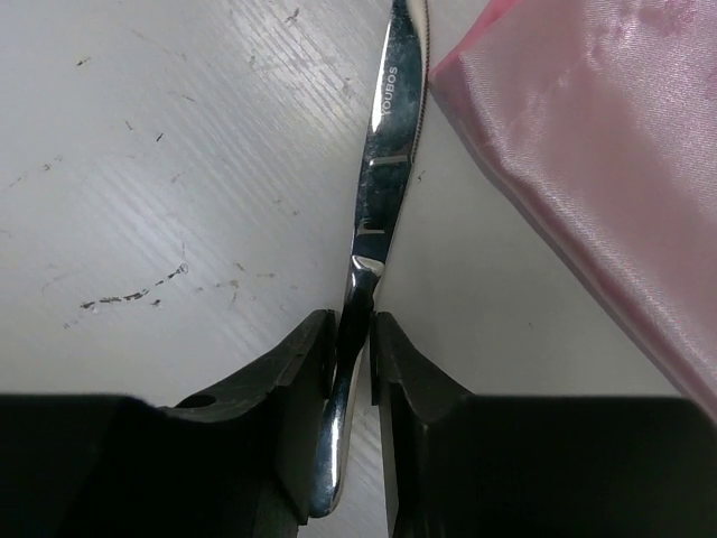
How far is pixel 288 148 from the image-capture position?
14.1 cm

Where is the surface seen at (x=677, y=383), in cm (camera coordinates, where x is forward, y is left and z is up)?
(15.1, -10.7, -4.1)

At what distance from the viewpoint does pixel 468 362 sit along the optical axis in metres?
0.153

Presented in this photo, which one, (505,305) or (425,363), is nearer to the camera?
(425,363)

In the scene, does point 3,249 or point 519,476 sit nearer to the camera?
point 519,476

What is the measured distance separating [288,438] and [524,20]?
127 mm

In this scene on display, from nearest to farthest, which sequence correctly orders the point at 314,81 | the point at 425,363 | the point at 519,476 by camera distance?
the point at 519,476 < the point at 425,363 < the point at 314,81

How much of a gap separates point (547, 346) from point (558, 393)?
18mm

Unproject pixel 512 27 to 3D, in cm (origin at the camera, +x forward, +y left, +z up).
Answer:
(12.5, -4.1, 6.8)

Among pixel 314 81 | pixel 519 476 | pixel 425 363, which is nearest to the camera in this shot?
pixel 519 476

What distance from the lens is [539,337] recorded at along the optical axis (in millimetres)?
151

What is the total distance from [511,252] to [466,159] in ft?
0.112

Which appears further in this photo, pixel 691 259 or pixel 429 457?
pixel 691 259

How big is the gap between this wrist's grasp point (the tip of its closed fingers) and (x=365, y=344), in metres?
0.010

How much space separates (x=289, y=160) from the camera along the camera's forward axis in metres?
0.141

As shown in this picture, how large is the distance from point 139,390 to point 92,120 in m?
0.093

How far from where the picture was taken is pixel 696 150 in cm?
13.4

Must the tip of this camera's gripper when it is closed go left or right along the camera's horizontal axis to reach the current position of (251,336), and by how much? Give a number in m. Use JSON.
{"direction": "left", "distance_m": 0.035}

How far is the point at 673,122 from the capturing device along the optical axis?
13.2cm

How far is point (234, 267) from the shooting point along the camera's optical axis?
148 millimetres

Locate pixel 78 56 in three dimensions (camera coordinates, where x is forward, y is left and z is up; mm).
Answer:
(136, 91, 65)

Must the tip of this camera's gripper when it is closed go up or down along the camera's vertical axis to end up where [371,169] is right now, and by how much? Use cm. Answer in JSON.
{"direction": "up", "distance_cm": 5.0}

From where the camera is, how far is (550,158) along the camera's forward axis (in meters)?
0.131

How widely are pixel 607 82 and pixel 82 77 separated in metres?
0.162

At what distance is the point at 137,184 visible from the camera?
0.470 ft

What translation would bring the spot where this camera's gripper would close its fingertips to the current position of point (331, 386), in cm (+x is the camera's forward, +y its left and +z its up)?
(0.3, 0.7, -2.3)

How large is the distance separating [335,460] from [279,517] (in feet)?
0.259
